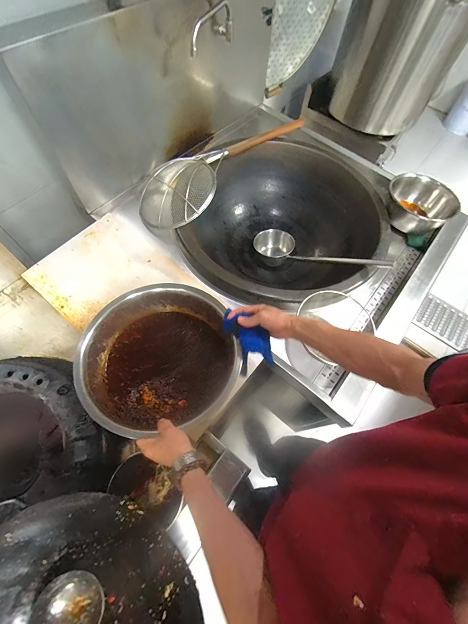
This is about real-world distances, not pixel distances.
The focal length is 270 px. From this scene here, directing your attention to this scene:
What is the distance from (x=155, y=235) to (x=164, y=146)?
0.473 metres

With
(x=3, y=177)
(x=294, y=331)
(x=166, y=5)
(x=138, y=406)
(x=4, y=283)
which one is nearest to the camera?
(x=294, y=331)

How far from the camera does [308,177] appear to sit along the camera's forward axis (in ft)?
4.425

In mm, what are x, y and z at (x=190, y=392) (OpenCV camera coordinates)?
(-109, 202, 691)

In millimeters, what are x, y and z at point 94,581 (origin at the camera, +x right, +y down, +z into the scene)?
(-268, 519, 526)

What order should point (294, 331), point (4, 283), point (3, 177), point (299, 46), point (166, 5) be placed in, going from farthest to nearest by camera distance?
point (299, 46) > point (3, 177) > point (166, 5) > point (4, 283) > point (294, 331)

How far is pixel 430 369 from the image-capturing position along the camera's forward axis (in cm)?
38.2

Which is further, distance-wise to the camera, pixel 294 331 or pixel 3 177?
pixel 3 177

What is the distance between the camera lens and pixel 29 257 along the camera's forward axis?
125.4cm

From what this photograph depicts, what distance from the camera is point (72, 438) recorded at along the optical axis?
1.989ft

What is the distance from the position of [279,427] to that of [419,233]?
3.690 ft

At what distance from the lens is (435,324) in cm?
200.5

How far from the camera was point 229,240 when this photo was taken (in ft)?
4.250

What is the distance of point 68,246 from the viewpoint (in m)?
0.937

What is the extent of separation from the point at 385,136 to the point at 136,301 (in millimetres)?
2546

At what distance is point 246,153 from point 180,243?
2.154 ft

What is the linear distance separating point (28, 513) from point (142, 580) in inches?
9.76

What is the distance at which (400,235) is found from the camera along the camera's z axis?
119.1cm

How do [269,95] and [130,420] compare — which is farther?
[269,95]

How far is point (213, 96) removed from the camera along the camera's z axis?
4.884 ft

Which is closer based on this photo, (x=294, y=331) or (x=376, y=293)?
(x=294, y=331)

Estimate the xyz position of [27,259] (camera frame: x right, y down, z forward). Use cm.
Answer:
(-93.6, -23.7, 125.0)

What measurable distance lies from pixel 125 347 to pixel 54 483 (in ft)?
1.037
